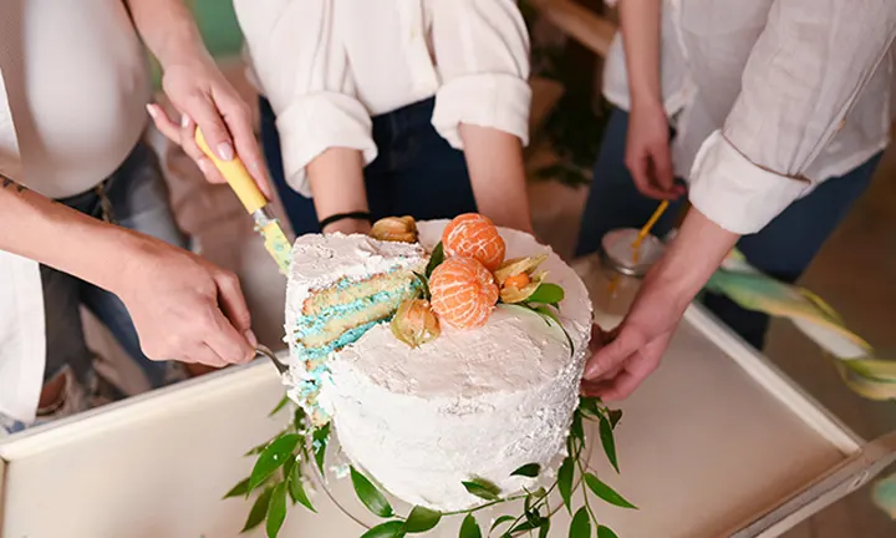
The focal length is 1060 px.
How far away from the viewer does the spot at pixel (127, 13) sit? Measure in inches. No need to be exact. It's about 38 inches away.
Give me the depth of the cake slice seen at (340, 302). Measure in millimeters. I'd estimate 775 millimeters.
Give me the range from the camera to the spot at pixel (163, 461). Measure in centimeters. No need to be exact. It's roughly 88 centimeters from the lens.
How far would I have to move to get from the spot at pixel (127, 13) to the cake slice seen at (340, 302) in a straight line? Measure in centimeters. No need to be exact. Somewhere around 39 centimeters.
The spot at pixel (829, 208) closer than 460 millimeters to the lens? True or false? False
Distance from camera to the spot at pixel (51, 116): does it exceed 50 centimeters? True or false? True
